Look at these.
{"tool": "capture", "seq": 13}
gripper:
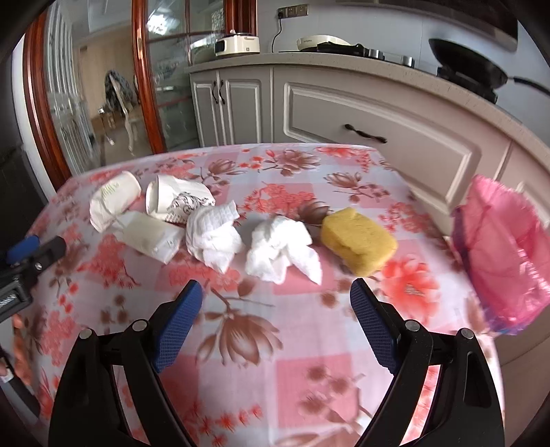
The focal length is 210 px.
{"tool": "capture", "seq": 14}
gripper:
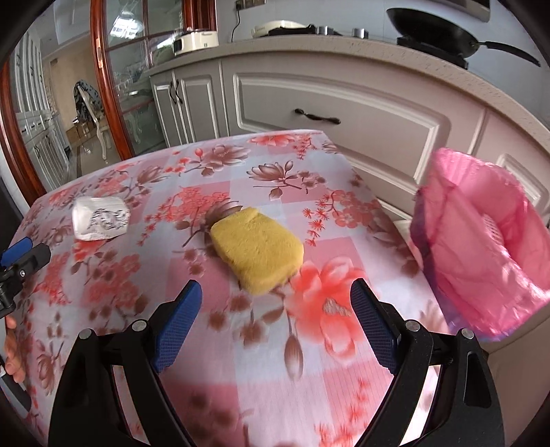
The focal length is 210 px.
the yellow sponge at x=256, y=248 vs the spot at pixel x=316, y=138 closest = yellow sponge at x=256, y=248
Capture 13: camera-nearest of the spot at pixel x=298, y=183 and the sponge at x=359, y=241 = sponge at x=359, y=241
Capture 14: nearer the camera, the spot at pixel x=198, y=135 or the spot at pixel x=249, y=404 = spot at pixel x=249, y=404
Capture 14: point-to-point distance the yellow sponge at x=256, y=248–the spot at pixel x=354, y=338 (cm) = 9.7
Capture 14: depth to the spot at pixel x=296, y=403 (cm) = 10.0
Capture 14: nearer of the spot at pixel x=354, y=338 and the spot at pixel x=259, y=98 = spot at pixel x=354, y=338
